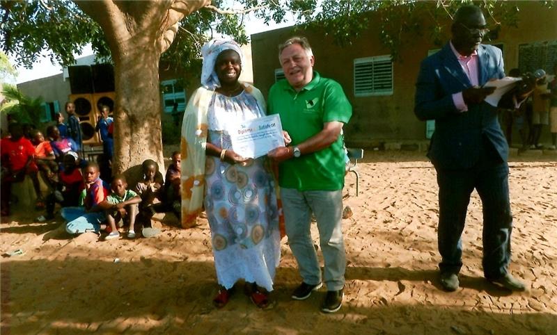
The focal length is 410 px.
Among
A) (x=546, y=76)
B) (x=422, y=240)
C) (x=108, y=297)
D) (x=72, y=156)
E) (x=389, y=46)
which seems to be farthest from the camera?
(x=389, y=46)

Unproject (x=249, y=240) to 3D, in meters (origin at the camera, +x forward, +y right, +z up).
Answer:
(2.70, -0.19, -0.49)

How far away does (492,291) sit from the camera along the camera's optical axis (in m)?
2.83

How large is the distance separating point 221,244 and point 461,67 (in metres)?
1.94

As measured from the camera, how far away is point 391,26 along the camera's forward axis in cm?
1011

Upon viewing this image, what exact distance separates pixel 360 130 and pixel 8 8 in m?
8.55

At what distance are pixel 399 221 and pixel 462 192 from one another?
1914mm

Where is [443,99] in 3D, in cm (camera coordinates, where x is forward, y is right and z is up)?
(254, 103, 42)

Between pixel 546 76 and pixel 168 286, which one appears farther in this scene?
pixel 168 286

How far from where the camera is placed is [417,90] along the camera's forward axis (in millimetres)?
2754

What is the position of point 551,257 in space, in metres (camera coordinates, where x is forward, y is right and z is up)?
(3.34, 2.24, -0.74)

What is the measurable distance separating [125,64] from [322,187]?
11.4ft

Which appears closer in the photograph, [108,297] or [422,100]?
[422,100]

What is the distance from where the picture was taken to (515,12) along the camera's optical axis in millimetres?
8391

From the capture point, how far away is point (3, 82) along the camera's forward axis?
1441cm

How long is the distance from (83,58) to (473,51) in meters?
24.8

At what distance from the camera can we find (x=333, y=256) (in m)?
2.62

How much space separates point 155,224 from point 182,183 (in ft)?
7.87

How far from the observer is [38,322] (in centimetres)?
287

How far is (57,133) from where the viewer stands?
6.96 metres

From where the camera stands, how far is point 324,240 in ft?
8.59

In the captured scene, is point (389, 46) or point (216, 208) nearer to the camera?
point (216, 208)

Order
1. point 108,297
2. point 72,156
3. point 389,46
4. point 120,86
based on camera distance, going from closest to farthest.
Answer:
1. point 108,297
2. point 120,86
3. point 72,156
4. point 389,46
